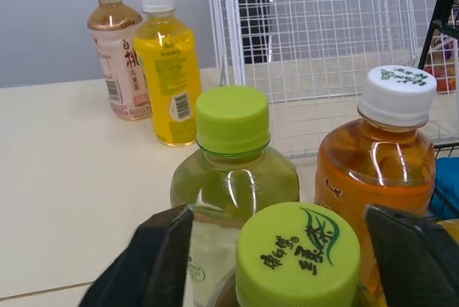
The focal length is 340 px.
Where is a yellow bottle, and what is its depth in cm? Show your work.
Position in the image: (167, 60)
Opposite edges: (144, 72), (197, 59)
Size in the image = √((197 - 144)² + (72 - 59)²) = 55 px
Real size ≈ 5.6 cm
Distance from the camera = focal length · real size / size in the image = 340 · 5.6 / 55 = 34.6 cm
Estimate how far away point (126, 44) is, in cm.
38.0
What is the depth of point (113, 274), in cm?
6.7
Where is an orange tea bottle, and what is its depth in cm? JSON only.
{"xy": [378, 162], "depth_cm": 15.2}
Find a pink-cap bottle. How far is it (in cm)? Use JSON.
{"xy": [119, 50], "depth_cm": 38.1}
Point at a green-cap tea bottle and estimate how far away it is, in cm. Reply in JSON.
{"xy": [299, 268], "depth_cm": 7.2}
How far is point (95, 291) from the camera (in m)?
0.065
